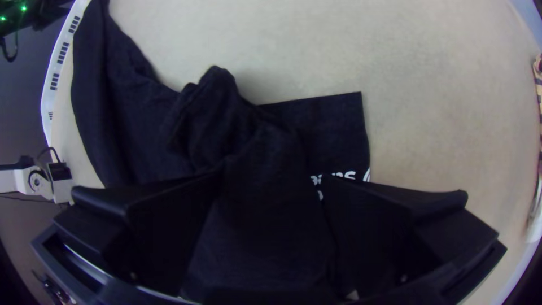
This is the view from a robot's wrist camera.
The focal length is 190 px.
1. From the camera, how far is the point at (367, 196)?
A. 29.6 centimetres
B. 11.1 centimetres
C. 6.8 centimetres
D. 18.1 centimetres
C. 6.8 centimetres
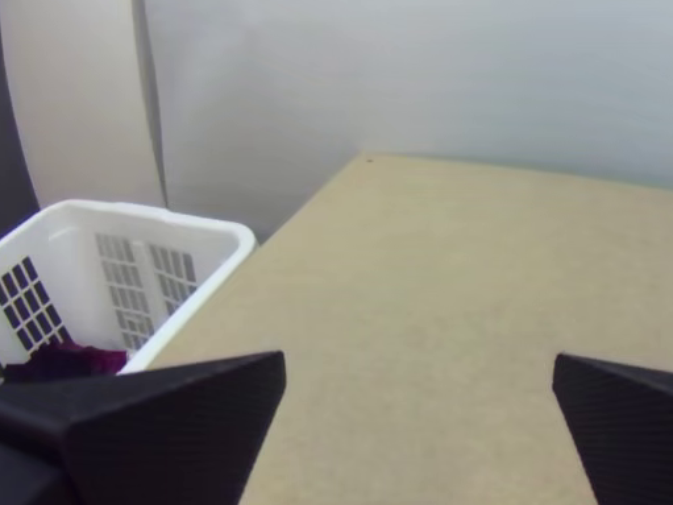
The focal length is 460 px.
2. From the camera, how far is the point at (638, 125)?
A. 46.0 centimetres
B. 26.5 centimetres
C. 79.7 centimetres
A. 46.0 centimetres
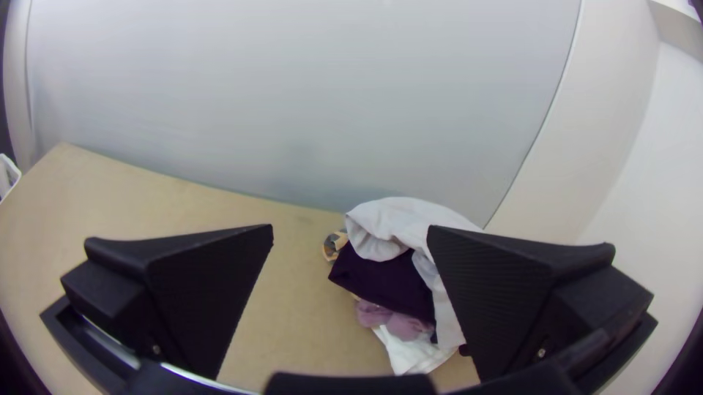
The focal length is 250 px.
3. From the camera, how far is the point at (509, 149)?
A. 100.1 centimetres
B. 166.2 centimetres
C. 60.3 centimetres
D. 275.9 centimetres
C. 60.3 centimetres
